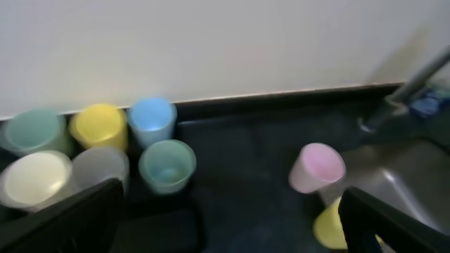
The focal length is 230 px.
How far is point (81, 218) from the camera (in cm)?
7.1
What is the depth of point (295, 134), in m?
0.540
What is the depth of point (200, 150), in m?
0.461
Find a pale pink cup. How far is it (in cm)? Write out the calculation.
Position in the image: (318, 169)
Endpoints: (289, 177), (339, 154)
Apparent size = √((339 - 289)² + (177 - 154)²) = 55 px
Real size ≈ 10.0 cm
Distance = focal length × real size / apparent size = 230 × 10.0 / 55 = 41.8 cm
